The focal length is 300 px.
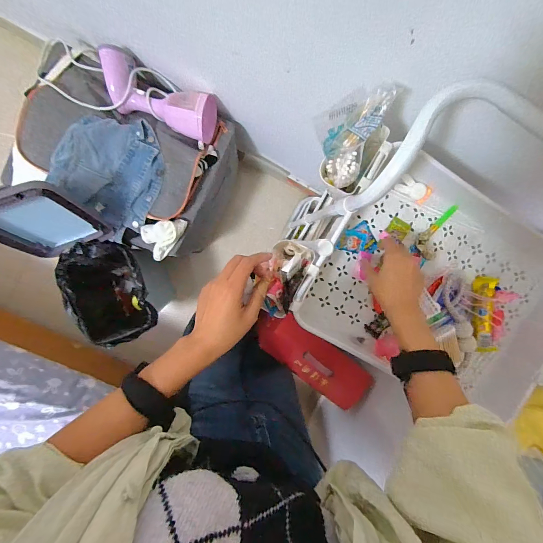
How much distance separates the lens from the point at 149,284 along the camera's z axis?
1.033 m

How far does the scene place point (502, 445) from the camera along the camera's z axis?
0.876ft

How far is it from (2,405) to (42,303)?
686 mm

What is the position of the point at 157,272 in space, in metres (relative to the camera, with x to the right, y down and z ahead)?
(-0.402, 0.005, 1.044)

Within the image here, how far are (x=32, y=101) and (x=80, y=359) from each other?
84.0 cm

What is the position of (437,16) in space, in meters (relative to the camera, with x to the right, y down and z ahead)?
(0.360, -0.554, 0.645)

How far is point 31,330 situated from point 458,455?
1.211 m

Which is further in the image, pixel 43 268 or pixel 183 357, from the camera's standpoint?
pixel 43 268

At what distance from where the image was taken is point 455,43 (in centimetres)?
64.6

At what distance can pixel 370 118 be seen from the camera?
1.261 feet

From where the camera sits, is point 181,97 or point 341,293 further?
point 181,97

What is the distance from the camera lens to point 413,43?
2.285 ft

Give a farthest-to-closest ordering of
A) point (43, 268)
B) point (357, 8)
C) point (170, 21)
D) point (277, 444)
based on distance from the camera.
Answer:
1. point (43, 268)
2. point (170, 21)
3. point (357, 8)
4. point (277, 444)

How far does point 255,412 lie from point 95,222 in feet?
2.003

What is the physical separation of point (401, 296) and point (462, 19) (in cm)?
65.0

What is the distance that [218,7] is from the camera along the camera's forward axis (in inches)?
31.21

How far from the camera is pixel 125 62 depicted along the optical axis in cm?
74.1

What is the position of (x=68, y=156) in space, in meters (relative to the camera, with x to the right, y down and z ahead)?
(-0.485, -0.275, 0.707)

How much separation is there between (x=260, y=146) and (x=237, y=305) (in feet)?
2.650

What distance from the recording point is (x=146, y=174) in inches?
29.67

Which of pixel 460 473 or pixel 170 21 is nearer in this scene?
pixel 460 473

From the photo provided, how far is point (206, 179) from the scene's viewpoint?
2.706ft

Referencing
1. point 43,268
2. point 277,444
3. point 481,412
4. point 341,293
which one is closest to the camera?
point 481,412
